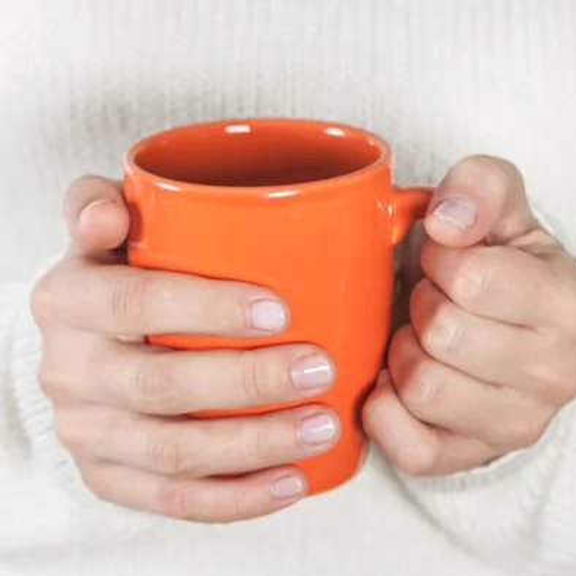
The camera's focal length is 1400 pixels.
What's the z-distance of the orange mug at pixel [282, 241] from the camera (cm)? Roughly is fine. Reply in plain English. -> The orange mug at pixel [282, 241] has a depth from the camera of 41cm.
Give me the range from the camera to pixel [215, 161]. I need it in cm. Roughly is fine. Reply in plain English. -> By my estimate, pixel [215, 161] is 47cm from the camera.
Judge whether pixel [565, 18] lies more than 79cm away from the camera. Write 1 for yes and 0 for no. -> 0
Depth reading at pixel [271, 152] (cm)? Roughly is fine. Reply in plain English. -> Seen from the camera, pixel [271, 152] lies at a depth of 48cm.
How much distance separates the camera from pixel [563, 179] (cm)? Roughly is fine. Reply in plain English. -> The estimated depth of pixel [563, 179] from the camera is 58cm.
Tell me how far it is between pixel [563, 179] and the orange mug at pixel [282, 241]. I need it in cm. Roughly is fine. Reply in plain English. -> In the real scene, pixel [563, 179] and the orange mug at pixel [282, 241] are separated by 20cm, point to point.
